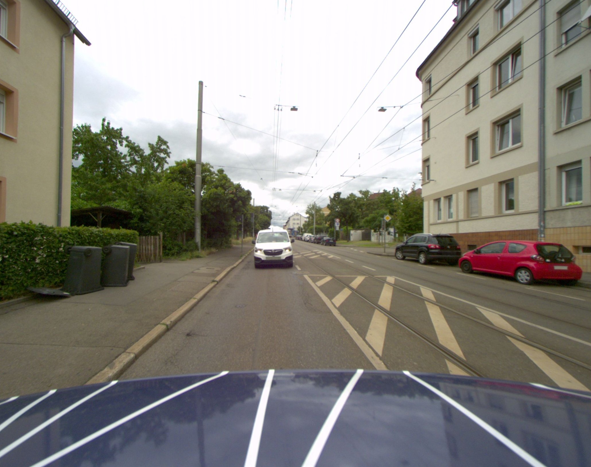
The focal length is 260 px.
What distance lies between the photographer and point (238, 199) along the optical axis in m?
16.3

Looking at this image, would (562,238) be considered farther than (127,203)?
No

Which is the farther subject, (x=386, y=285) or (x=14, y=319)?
(x=386, y=285)

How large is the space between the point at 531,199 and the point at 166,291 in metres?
15.9

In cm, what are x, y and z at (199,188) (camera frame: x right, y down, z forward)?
(-600, -277, 1560)

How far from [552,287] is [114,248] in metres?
14.3

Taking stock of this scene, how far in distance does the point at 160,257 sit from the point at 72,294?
6.24 metres

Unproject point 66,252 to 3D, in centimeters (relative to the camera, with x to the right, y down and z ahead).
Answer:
(-524, 42, 548)

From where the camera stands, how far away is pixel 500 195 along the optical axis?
587 inches

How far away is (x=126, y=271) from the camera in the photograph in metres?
6.52

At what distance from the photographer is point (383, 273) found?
39.0ft

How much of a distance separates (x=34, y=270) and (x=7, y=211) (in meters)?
3.76

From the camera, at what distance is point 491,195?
15.4 meters

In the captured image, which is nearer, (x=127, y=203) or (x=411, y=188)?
(x=127, y=203)

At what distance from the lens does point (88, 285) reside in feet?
17.5

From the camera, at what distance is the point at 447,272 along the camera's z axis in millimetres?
12944

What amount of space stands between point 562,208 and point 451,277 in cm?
566

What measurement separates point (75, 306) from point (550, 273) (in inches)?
513

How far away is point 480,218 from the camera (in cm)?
1611

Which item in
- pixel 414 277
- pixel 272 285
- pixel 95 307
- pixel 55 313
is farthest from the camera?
pixel 414 277

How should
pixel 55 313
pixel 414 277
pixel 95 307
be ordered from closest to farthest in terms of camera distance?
pixel 55 313 < pixel 95 307 < pixel 414 277

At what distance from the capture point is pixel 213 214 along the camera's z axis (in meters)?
17.3

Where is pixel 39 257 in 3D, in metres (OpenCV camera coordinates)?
(-5.13, 0.48, 4.75)
